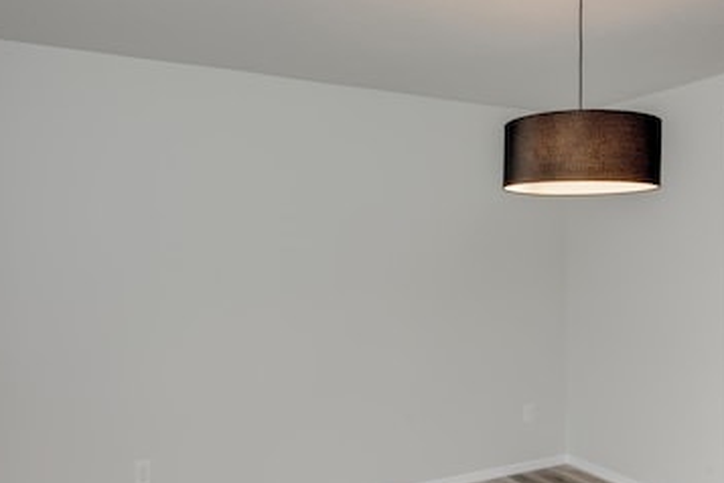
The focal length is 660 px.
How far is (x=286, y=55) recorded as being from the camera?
327cm

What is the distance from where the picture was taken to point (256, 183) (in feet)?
11.7

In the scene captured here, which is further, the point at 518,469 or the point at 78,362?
the point at 518,469

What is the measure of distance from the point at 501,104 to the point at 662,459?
237cm

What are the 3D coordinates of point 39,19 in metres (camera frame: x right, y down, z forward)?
(-1.31, -0.91, 2.88)

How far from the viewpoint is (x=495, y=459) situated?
4173 mm

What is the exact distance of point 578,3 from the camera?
2.50 m

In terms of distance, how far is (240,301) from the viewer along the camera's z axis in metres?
3.51

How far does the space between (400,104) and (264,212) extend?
105 centimetres

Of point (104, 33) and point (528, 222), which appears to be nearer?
point (104, 33)

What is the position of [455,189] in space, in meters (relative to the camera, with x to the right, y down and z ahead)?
(0.59, -0.32, 4.07)

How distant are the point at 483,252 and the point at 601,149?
2.10 meters

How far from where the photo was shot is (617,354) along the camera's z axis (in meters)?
3.98

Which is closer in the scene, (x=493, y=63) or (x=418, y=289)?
(x=493, y=63)

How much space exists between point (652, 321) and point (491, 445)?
4.24 feet

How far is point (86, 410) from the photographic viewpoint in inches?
127

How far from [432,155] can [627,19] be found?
1.56 meters

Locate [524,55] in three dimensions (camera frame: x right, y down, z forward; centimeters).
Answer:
(80, -90, 317)

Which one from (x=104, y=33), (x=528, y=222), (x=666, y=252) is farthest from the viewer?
(x=528, y=222)

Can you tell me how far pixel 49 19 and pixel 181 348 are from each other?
158cm

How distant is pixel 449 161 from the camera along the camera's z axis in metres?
4.05

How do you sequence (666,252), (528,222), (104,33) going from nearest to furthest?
1. (104,33)
2. (666,252)
3. (528,222)

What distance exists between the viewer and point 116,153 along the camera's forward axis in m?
3.30
